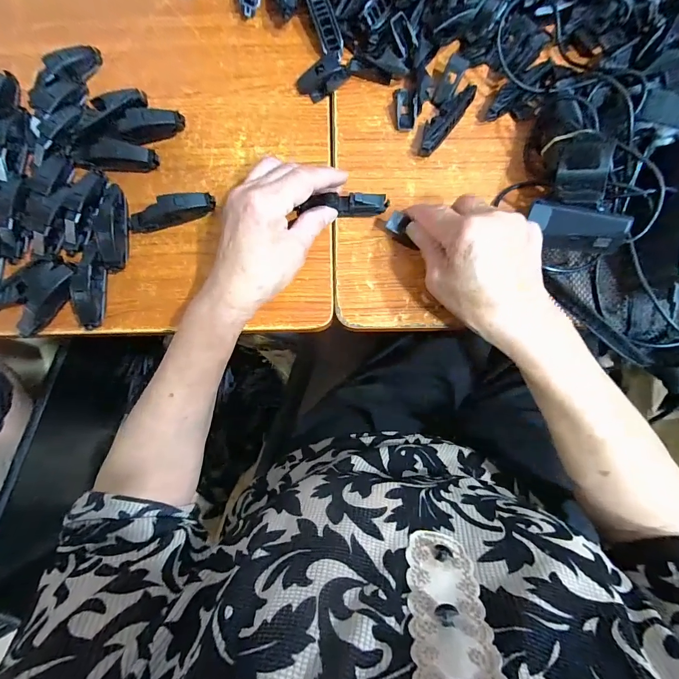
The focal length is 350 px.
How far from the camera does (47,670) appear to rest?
0.167m

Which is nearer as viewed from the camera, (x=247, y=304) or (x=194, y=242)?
(x=247, y=304)

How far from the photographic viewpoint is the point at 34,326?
319 millimetres

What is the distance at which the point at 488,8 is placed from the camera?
321mm

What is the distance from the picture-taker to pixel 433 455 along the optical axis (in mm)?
342

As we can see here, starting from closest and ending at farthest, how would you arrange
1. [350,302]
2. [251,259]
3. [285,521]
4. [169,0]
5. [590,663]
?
[590,663] → [285,521] → [251,259] → [350,302] → [169,0]

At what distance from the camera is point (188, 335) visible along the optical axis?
0.280 m

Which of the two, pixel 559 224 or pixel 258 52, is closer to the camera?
pixel 559 224

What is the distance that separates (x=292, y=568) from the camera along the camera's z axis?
0.203m

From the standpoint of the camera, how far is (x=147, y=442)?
0.276 m

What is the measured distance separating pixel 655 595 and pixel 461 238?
264mm

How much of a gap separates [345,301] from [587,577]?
24.9 centimetres

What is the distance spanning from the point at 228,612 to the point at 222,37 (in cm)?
47.8

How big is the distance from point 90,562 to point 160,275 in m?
0.229

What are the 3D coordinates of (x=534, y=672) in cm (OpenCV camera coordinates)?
(8.5, 14.5, 15.3)

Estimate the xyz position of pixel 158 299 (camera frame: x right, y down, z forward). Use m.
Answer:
(-0.170, -0.038, 0.329)

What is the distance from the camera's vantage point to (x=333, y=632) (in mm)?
174

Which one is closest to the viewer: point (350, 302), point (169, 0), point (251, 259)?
point (251, 259)

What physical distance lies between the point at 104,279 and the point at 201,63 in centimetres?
23.4

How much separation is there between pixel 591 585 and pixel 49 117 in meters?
0.550

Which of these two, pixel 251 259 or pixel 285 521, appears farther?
pixel 251 259

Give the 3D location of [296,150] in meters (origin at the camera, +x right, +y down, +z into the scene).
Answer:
(-0.041, -0.180, 0.335)

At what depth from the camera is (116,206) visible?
1.069ft
